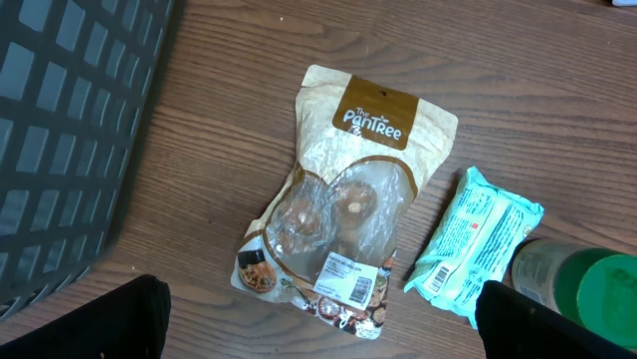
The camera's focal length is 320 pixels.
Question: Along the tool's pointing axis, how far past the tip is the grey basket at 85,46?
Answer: Approximately 0.137 m.

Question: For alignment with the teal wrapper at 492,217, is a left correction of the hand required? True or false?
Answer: False.

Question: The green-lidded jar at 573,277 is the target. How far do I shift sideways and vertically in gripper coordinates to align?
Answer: Right: 0.183 m and down: 0.092 m.

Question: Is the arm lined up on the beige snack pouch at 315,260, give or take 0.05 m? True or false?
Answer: False.

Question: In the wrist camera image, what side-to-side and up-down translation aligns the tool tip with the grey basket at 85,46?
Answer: Left: 0.140 m and up: 0.060 m.

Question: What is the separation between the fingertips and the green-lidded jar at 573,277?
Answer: Approximately 0.231 m.

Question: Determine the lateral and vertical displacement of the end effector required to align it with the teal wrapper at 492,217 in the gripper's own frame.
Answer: Right: 0.152 m and down: 0.082 m.

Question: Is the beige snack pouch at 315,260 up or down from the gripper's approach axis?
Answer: Down.

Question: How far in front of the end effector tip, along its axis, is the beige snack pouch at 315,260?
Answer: Approximately 0.150 m.

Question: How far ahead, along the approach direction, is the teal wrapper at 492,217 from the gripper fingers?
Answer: Approximately 0.169 m.

